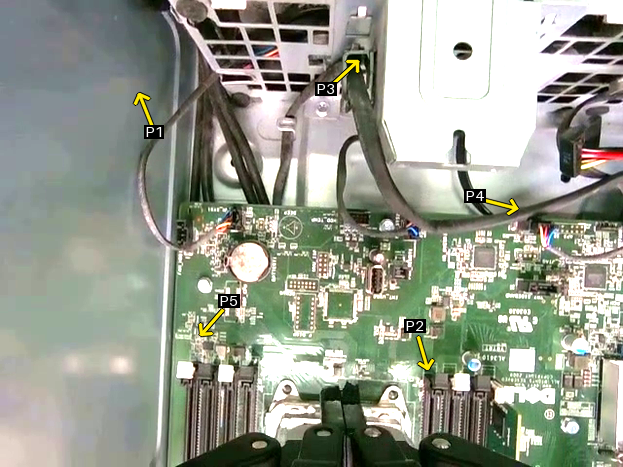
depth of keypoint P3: 5.7 in
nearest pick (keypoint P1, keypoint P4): keypoint P1
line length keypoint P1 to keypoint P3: 3.7 in
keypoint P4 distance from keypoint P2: 4.0 in
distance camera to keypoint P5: 8.1 in
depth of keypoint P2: 8.0 in
